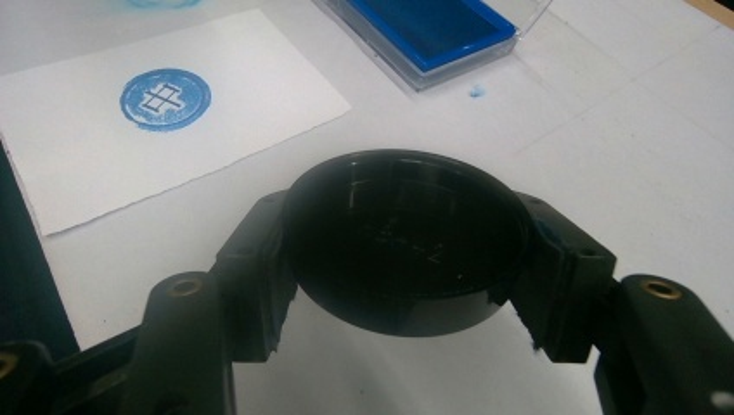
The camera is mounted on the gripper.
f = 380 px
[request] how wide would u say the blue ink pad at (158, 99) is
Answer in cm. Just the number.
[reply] 4.2
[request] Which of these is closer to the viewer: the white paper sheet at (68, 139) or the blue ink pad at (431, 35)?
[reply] white paper sheet
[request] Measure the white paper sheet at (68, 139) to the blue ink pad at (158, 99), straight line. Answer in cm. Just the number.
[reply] 4.4
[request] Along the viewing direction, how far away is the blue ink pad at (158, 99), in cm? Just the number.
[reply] 19.1
